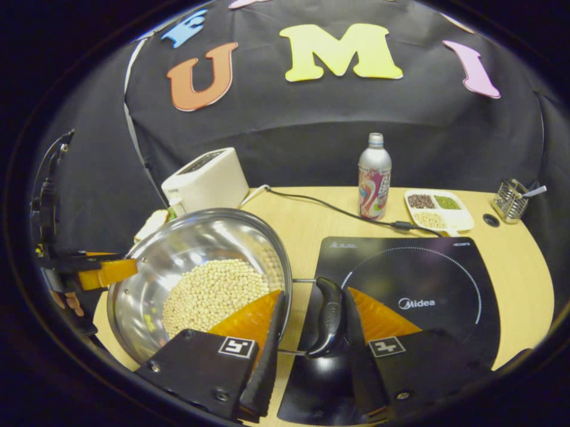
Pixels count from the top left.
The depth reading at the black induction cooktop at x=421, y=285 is 0.185 m.
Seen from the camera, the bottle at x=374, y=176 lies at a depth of 0.319 m.
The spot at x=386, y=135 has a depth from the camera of 0.480 m.
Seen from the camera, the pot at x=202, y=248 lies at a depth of 0.259 m.
